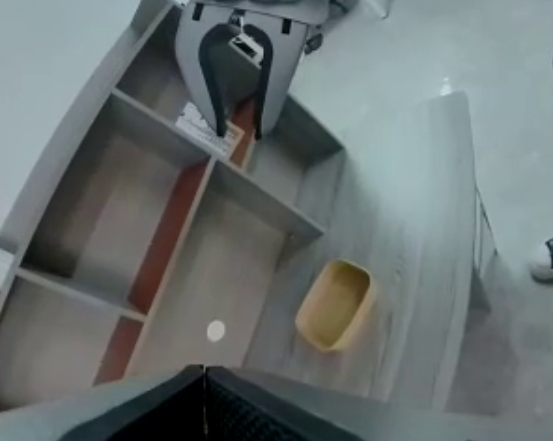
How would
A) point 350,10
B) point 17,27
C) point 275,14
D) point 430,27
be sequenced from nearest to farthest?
point 275,14, point 17,27, point 430,27, point 350,10

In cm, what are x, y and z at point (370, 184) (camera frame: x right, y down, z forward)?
(21.8, -8.3, 65.9)

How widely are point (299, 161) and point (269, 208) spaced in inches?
9.87

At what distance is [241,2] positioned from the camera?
179 mm

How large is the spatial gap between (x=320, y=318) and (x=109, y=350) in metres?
0.422

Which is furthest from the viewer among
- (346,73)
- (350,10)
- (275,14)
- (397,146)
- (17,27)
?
(350,10)

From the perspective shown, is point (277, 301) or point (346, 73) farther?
point (346, 73)

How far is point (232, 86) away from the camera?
0.641m

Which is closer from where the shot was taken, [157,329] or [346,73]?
[157,329]

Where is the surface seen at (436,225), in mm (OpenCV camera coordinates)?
(292, 7, 508)

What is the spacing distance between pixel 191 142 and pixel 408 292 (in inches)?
18.11

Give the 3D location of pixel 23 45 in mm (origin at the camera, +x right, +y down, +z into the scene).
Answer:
(-464, -357, 355)

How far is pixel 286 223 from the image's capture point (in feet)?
2.298

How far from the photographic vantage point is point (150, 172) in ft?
1.746

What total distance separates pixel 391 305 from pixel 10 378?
2.280 feet

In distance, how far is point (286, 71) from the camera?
210 millimetres

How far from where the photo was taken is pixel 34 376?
33.7 centimetres

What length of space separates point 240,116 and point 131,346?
1.758 ft

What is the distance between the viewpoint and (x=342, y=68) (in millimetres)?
2305

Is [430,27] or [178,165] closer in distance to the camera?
[178,165]

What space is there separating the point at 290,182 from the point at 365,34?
2271 mm

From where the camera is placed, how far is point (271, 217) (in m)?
0.693

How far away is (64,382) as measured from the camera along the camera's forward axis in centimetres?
37.3
